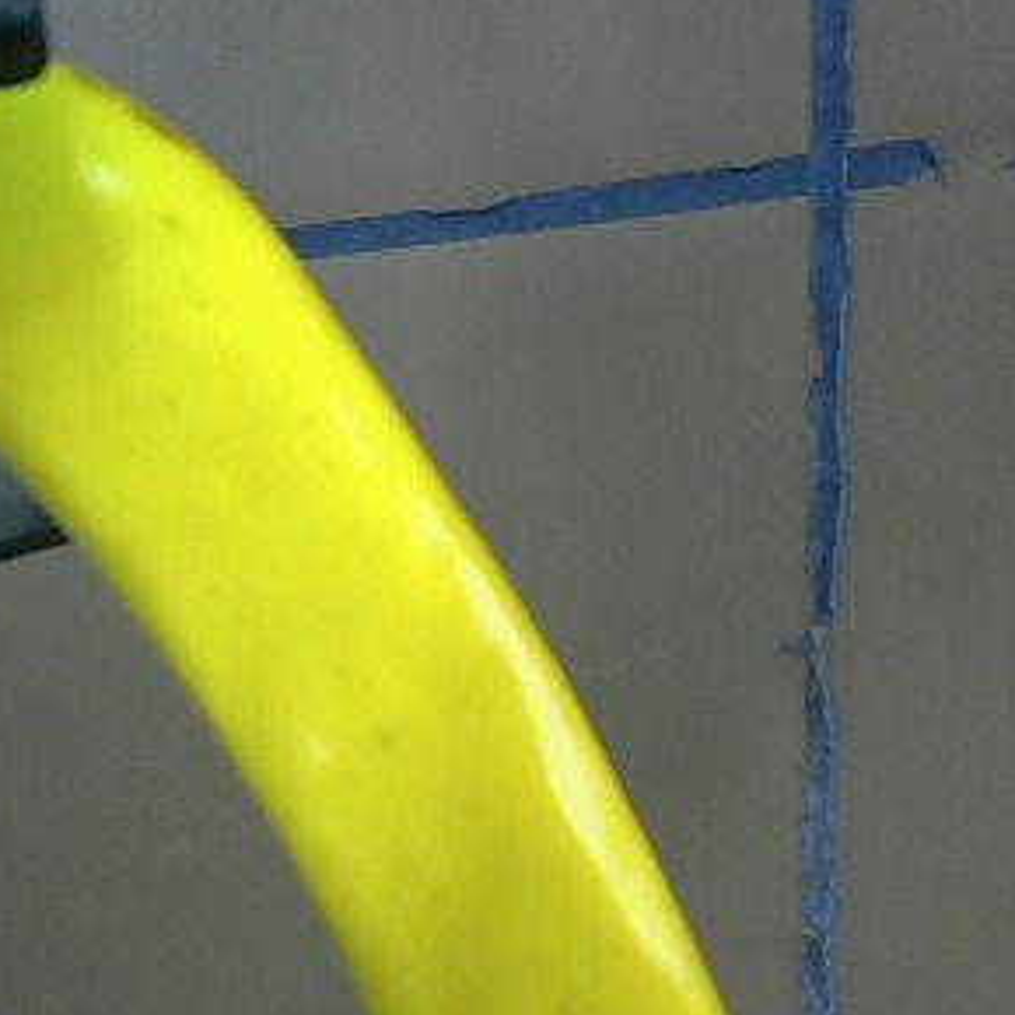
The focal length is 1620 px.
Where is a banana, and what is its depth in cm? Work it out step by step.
Position in the image: (110, 313)
Edge pixels: (239, 767), (518, 607)
Apparent span = sqrt((518 - 239)**2 + (767 - 607)**2) = 322 px
True span ~ 2.2 cm
Distance from the camera = focal length * true span / apparent span = 1620 * 2.2 / 322 = 11.1 cm
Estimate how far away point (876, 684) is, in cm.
35.3
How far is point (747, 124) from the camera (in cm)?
38.7
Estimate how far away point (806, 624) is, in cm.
36.3
